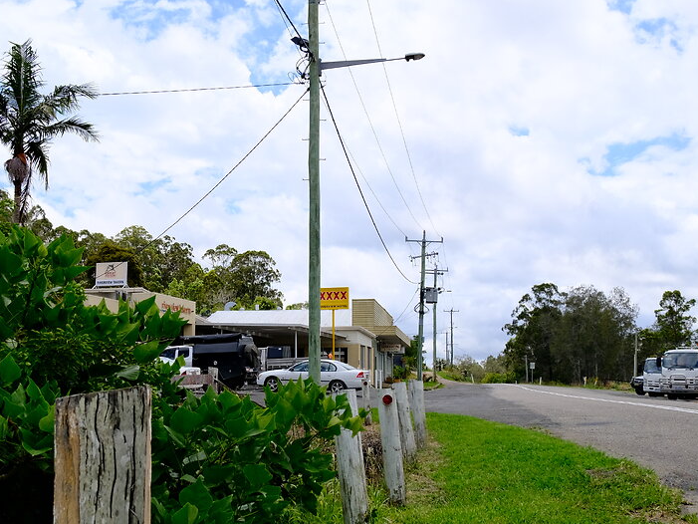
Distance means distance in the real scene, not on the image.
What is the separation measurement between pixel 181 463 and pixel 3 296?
0.97m

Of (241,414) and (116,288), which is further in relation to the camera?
(116,288)

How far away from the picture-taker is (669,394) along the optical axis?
118ft

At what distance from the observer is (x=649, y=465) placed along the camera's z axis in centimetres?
966

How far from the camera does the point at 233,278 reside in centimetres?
6683

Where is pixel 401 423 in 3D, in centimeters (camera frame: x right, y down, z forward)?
(61, 193, 990)

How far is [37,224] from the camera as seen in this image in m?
44.1

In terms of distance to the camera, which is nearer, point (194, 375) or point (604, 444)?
point (604, 444)

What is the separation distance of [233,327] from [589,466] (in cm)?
3710

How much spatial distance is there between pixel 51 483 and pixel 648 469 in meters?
7.57

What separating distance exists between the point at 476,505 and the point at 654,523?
4.78ft

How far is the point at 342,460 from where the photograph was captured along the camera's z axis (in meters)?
5.81

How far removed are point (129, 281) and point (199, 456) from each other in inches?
1965

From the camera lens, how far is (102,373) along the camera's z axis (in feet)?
10.3

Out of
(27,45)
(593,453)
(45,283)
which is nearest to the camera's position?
(45,283)

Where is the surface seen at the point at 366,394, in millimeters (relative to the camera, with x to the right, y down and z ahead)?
(246, 1939, 12027)

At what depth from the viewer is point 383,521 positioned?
6.28 m

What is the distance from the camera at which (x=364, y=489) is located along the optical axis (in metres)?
5.88

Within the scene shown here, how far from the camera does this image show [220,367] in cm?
2626

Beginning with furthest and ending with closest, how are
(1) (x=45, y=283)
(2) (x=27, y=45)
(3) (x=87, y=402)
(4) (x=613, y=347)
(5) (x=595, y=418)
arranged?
(4) (x=613, y=347), (2) (x=27, y=45), (5) (x=595, y=418), (1) (x=45, y=283), (3) (x=87, y=402)

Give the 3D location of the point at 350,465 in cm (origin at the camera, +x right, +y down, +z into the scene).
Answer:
(1, 144, 582)

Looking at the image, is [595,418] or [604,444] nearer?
[604,444]

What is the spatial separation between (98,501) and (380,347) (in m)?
66.7
